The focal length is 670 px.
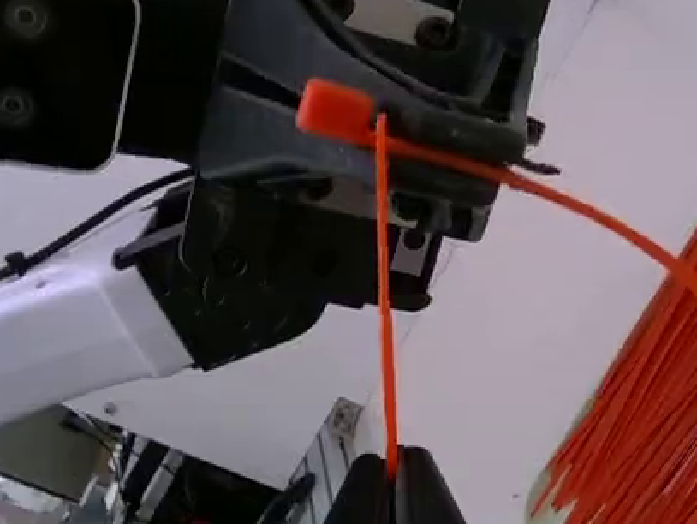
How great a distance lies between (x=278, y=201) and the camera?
0.157 meters

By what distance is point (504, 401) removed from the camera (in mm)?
617

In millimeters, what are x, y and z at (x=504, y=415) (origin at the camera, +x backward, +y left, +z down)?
(-609, -142, 139)

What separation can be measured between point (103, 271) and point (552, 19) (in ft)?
2.408

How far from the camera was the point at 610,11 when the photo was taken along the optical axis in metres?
0.775

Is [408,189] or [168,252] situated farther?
[168,252]

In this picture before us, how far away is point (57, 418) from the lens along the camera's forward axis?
5.811 ft

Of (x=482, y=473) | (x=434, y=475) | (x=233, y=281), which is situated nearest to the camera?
(x=434, y=475)

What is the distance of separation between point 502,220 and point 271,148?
0.706 meters

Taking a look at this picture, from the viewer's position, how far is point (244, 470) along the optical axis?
3.051ft

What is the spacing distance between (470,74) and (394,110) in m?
0.060

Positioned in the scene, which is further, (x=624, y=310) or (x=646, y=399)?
(x=624, y=310)

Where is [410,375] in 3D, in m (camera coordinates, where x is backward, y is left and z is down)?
(-0.836, -0.077, 0.141)

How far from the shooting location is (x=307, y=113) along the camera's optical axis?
0.266 feet

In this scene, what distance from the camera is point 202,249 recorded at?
159 millimetres

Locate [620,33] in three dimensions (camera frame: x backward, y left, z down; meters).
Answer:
(-0.728, -0.306, -0.257)

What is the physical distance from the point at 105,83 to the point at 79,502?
1.692 m

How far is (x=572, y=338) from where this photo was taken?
0.562 m

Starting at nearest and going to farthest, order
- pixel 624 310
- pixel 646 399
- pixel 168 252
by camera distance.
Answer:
pixel 168 252, pixel 646 399, pixel 624 310

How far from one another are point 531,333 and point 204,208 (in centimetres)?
51.9

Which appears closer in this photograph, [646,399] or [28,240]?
[646,399]

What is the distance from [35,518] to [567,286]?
0.953 m

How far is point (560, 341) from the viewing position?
0.576 metres
